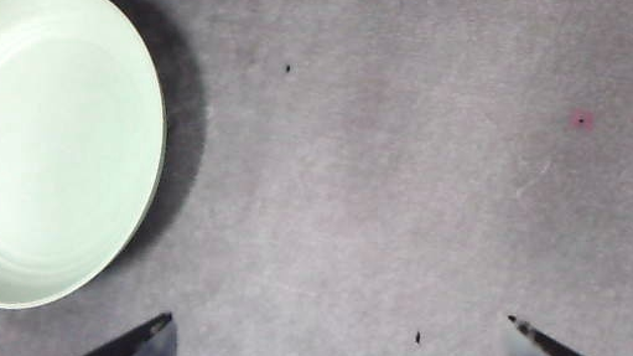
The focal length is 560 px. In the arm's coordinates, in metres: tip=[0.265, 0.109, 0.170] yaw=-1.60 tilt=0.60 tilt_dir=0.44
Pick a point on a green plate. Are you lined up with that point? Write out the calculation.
Green plate: pixel (47, 142)
Where the gripper would land if it went straight down: (436, 319)
Error right in the image ≈ -0.249 m
Error up in the image ≈ 0.110 m
Image right, in the arm's axes = (cos(yaw), sin(yaw)) = (cos(-1.60), sin(-1.60)) = (-0.029, -1.000)
Image up, in the arm's axes = (-sin(yaw), cos(yaw)) = (1.000, -0.029)
Move = error right * image right + error up * image up = -0.249 * (-0.029, -1.000) + 0.110 * (1.000, -0.029) = (0.117, 0.246) m
Target = tip + move = (0.265, 0.109) + (0.117, 0.246) = (0.382, 0.355) m
Length of the move = sqrt(0.117^2 + 0.246^2) = 0.272 m
Lined up (within 0.02 m)? 0.272 >= 0.02, so no
